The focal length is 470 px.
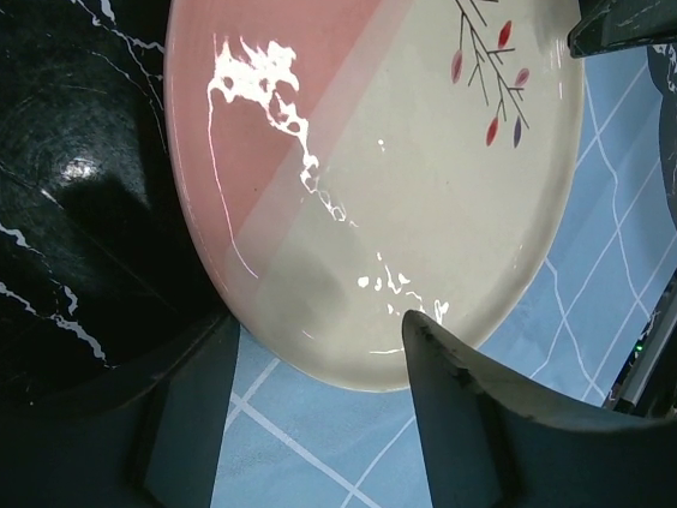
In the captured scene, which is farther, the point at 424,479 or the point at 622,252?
the point at 622,252

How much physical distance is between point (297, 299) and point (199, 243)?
1.70 inches

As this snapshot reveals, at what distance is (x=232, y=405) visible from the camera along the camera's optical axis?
15.8 centimetres

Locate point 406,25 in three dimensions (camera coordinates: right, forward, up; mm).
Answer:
(24, 165, 80)

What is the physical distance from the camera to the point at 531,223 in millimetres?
240

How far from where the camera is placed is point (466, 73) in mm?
189

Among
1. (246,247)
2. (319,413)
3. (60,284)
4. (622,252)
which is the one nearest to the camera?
(60,284)

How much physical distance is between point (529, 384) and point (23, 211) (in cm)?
12.1

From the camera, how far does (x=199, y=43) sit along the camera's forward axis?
0.393ft

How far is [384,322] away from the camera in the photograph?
18.6 cm

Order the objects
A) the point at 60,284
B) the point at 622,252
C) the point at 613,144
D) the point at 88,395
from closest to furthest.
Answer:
the point at 88,395 → the point at 60,284 → the point at 613,144 → the point at 622,252

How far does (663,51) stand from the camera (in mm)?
324

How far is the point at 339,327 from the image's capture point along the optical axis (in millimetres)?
170

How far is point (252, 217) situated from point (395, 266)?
0.067 m

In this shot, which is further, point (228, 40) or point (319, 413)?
point (319, 413)

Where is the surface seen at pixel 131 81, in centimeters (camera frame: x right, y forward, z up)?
(-5.4, 12.1, 4.5)

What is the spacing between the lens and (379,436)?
21.1cm

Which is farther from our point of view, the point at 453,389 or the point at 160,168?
the point at 160,168

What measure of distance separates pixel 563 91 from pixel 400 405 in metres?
0.172

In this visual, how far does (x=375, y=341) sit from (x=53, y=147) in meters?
0.126

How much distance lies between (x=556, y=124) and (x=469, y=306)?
10.3cm

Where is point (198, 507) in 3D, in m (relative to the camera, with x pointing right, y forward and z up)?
(-0.031, 0.103, -0.057)

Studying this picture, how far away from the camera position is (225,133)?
130mm
